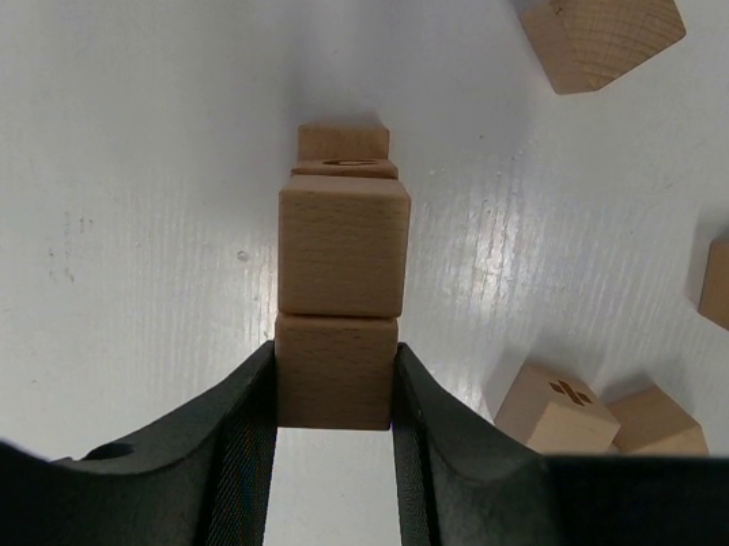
I'm trying to tell which is farther from the camera, the surface at (524, 94) or the wood block near (336, 379). Reply in plain English.

The surface at (524, 94) is further away.

Tell me the distance from the camera to the surface at (722, 219). I need it in inches. Reply in plain English.

The surface at (722, 219) sits about 7.8 inches away.

How far into the scene is the surface at (55, 167), counting from the camera in inches? Reply in plain English.

The surface at (55, 167) sits about 7.4 inches away.

The surface at (471, 250) is how far from the camera in inches? Reply in plain English.

7.9 inches from the camera.

The surface at (3, 539) is how far from the camera in inches? Reply in plain English.

It's 1.5 inches away.

